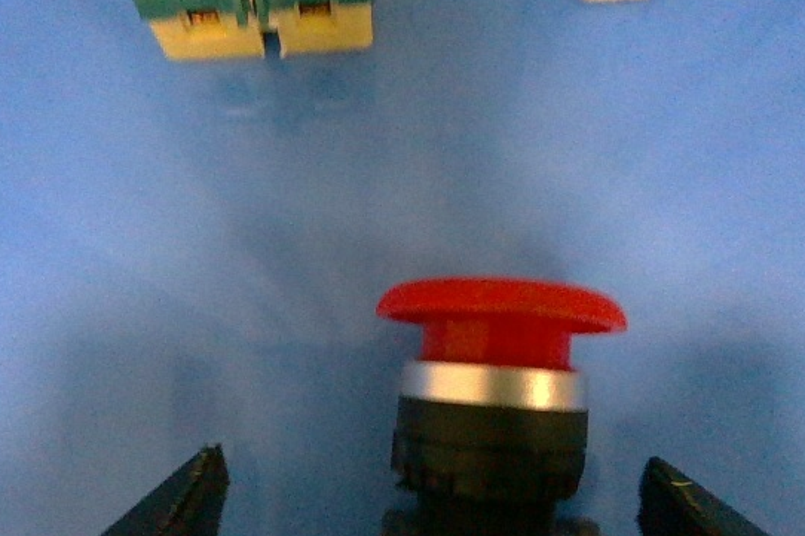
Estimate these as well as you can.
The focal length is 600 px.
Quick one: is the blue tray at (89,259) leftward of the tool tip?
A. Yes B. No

A.

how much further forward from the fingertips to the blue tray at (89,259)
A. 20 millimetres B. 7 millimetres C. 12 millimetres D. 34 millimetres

D.

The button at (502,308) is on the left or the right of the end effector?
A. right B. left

A.

